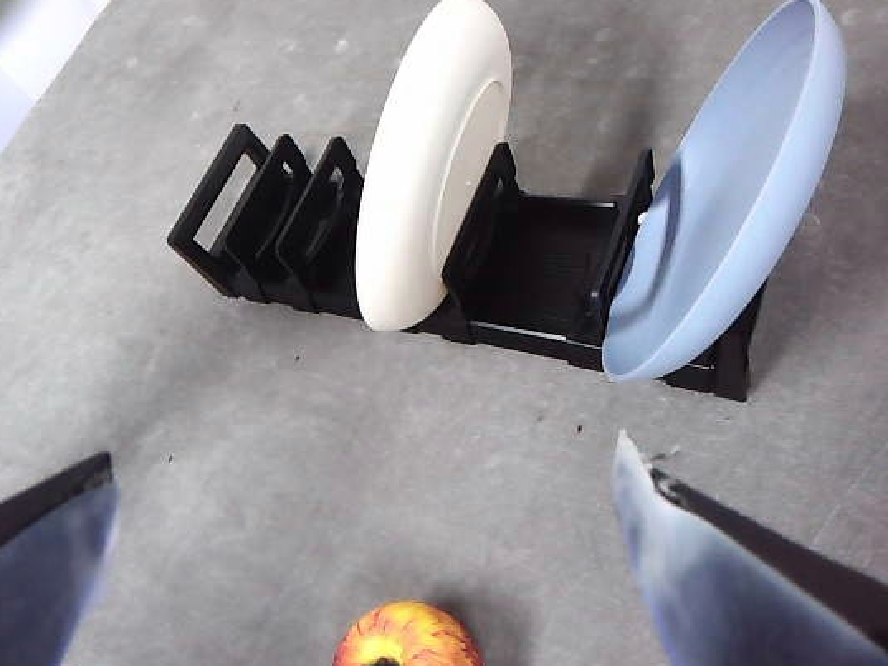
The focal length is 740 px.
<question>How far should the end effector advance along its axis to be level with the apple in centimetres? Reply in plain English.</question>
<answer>Around 16.4 centimeters to go.</answer>
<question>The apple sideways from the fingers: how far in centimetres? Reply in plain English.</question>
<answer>Maybe 2.1 centimeters to the right.</answer>
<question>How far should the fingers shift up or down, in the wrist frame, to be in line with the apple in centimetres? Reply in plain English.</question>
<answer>Approximately 19.4 centimeters down.</answer>
